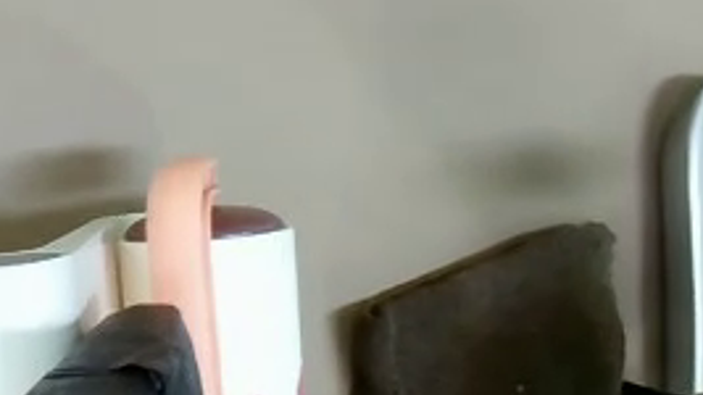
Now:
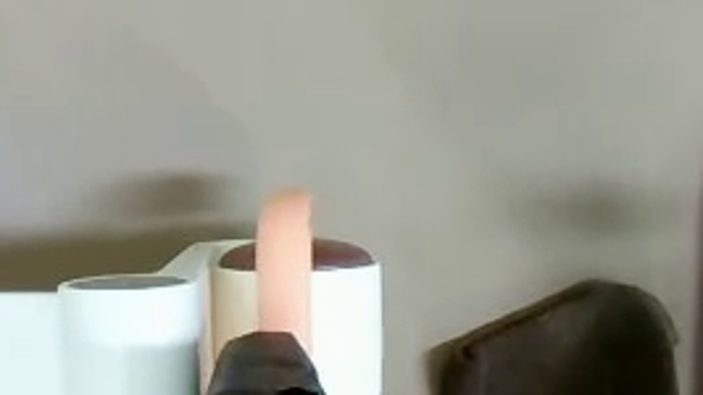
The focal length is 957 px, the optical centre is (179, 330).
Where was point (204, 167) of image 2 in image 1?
[109, 142]
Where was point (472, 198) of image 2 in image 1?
[395, 156]
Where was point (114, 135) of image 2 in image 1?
[6, 112]
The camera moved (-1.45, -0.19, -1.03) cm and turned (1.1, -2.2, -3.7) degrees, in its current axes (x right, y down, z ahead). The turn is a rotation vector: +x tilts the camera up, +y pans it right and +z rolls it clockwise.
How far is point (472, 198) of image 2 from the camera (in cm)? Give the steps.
Match in image 1: (395, 156)
Lens distortion: too large to triangulate
Depth ≈ 33.1 cm
